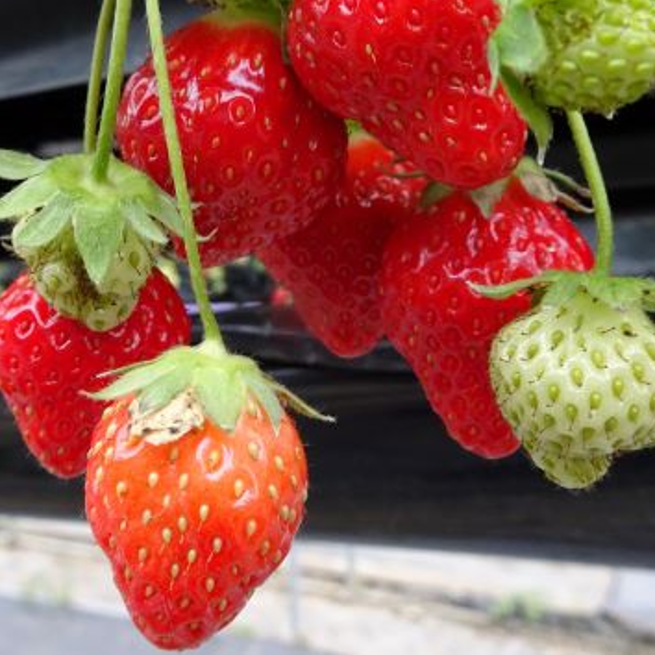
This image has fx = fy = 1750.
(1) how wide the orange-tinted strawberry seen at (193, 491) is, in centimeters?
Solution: Maybe 3.3 centimeters.
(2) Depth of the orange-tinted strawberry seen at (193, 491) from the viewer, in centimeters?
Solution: Around 25.9 centimeters.
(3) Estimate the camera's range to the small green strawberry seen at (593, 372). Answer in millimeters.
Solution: I'd say 247 millimeters.
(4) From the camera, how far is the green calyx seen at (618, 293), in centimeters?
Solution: 25.4 centimeters or so.
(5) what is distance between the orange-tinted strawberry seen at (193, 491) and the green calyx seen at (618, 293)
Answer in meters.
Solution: 0.069 meters
